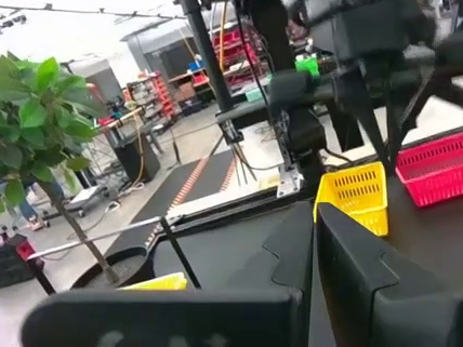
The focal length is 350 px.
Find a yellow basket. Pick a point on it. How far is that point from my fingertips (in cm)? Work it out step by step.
Where the fingertips would meet: at (314, 216), depth ~ 11.0 cm
Yellow basket: at (352, 188), depth ~ 63.3 cm
Forward = object depth - fingertip depth = 63.3 - 11.0 = 52.3 cm
Right of the fingertips ~ 11.6 cm
Down from the fingertips ~ 4.1 cm
Distance = sqrt(forward**2 + right**2 + down**2) = sqrt(52.3**2 + 11.6**2 + 4.1**2) = 53.7 cm
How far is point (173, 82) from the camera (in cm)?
435.1
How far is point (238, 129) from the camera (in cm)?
115.4
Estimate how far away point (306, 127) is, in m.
0.669
